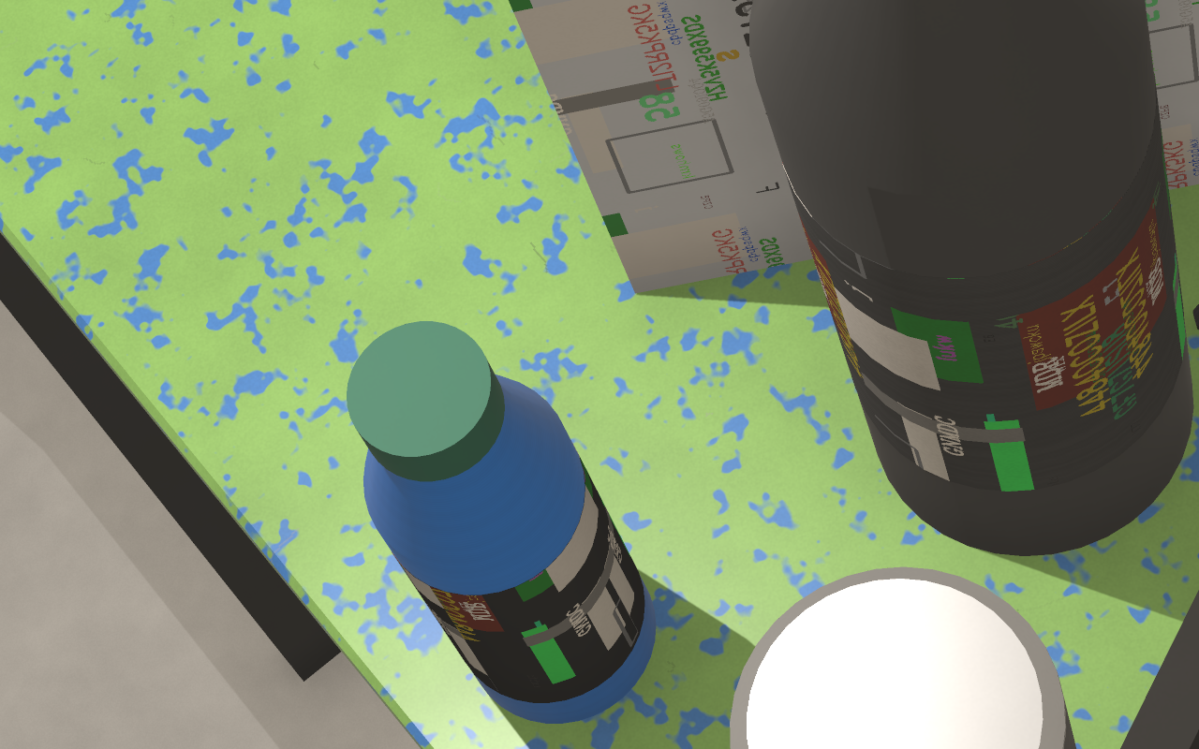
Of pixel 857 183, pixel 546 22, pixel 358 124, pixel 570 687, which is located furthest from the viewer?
pixel 358 124

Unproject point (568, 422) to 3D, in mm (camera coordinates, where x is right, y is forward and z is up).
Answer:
(-8, 896, -12)

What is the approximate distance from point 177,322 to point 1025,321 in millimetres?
265

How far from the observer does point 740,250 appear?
892 mm

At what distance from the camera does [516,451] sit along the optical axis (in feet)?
2.504

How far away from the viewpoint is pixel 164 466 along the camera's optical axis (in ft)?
4.878

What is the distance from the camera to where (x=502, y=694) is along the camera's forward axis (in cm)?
85.4

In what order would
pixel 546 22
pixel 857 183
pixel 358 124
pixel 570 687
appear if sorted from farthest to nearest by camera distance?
pixel 358 124 → pixel 570 687 → pixel 546 22 → pixel 857 183

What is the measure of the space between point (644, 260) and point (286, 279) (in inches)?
3.81

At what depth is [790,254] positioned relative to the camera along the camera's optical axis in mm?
897

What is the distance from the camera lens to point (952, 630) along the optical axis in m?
0.726

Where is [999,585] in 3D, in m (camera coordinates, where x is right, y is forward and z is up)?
(0.093, 0.858, -0.049)

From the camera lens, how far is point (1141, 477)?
84.1 centimetres

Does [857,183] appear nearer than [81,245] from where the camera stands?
Yes

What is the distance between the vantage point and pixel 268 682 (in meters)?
1.704

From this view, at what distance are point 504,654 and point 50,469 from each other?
38.56 inches

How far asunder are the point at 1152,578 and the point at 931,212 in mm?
181

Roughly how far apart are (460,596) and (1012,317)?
5.35 inches

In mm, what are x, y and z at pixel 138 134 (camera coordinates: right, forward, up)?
(-119, 954, 62)

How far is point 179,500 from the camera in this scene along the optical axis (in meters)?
1.513

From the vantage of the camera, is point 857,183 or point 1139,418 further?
point 1139,418

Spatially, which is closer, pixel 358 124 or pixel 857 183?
pixel 857 183

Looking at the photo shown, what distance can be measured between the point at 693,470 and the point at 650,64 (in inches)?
4.70
